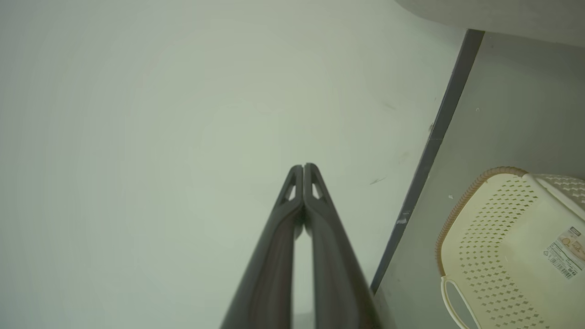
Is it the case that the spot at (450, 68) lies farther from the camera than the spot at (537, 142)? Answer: yes
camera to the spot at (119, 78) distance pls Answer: 453 millimeters from the camera.
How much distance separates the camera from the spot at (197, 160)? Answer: About 597 millimeters.
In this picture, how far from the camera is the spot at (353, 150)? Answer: Depth: 636 millimeters.
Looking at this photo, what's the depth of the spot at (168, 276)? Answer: It's about 883 millimeters away.
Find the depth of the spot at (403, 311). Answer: It's about 896 millimeters away.
